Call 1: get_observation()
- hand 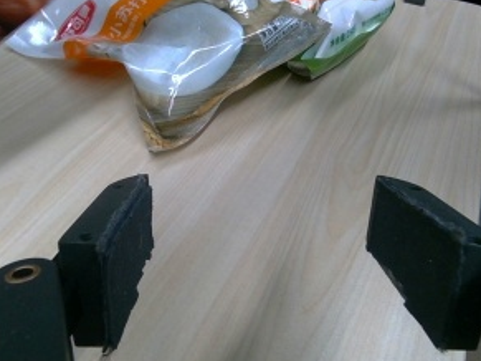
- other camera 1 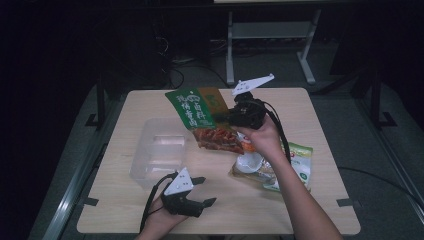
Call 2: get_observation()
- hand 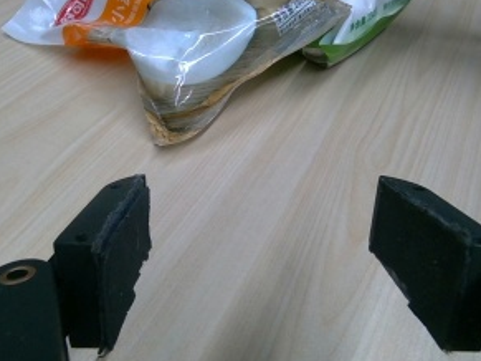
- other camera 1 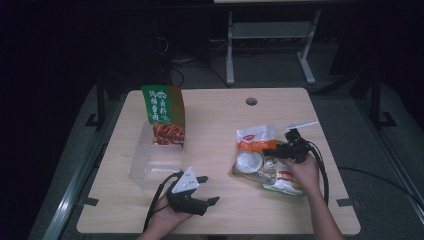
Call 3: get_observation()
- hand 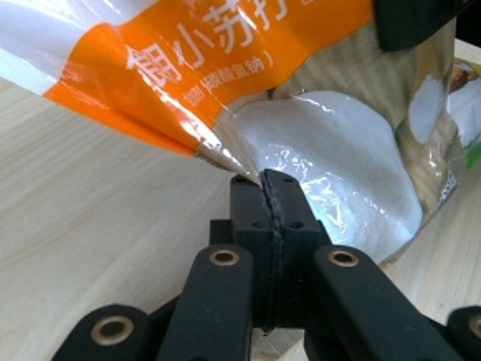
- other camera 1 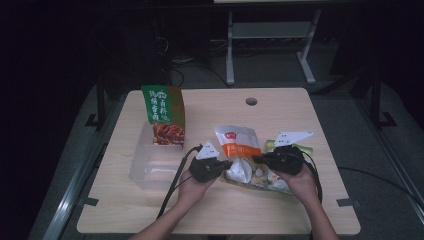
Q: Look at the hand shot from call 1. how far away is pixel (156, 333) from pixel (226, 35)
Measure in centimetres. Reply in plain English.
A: The segment joining pixel (226, 35) and pixel (156, 333) has a length of 17.8 cm.
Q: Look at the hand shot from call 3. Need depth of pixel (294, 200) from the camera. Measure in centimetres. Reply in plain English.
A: The depth of pixel (294, 200) is 9.2 cm.
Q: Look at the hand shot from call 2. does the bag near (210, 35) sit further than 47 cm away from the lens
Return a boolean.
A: False
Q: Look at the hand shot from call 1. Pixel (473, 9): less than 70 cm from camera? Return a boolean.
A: True
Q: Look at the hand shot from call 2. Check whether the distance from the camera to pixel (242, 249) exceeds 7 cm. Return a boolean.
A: True
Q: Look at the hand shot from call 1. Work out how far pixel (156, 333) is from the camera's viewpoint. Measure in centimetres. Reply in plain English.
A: From the lens, pixel (156, 333) is about 15.5 cm away.
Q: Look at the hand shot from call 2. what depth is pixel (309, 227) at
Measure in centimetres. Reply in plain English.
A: Pixel (309, 227) sits 17.9 cm from the camera.
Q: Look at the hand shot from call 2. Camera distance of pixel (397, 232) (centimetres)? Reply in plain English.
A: The camera sees pixel (397, 232) at a depth of 9.2 cm.
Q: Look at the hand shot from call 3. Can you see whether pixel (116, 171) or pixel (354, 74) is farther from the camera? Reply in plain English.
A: Ranking pixel (116, 171) and pixel (354, 74) by depth, the farther comes out as pixel (116, 171).
